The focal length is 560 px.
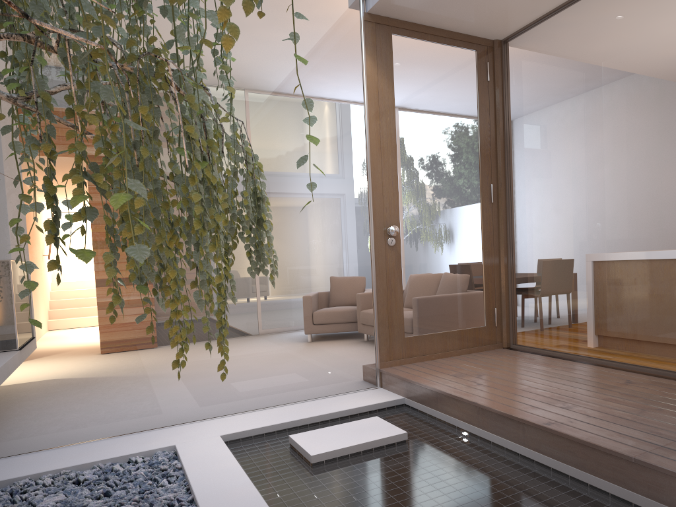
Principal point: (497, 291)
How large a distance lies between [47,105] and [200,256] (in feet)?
1.15

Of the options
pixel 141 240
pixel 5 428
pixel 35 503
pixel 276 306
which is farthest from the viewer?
pixel 276 306

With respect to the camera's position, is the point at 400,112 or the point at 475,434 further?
the point at 400,112

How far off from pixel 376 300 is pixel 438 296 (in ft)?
1.66

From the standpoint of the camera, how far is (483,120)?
4371 mm

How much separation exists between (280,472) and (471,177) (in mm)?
2591

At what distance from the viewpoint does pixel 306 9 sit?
3.57 meters

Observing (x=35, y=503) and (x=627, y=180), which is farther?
(x=627, y=180)

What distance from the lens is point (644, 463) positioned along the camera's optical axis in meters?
1.99

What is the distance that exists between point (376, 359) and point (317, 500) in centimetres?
173

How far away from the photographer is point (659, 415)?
2.52 meters

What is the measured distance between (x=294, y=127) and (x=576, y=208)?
1.94 m

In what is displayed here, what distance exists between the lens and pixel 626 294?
11.5ft

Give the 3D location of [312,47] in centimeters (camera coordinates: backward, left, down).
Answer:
(-360, 121, -158)

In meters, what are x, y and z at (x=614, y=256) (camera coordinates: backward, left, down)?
(-3.58, -0.77, -0.22)

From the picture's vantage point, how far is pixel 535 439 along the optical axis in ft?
8.27

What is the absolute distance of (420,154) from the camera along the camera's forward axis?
4079mm

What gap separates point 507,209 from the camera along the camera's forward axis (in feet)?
14.7

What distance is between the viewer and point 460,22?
4.02 metres

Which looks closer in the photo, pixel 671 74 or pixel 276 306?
pixel 671 74

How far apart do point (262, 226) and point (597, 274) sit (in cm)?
254

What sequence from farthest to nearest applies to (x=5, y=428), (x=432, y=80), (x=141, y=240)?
(x=432, y=80), (x=5, y=428), (x=141, y=240)

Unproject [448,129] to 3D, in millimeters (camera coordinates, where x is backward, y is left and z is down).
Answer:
(-4205, 370, -1222)
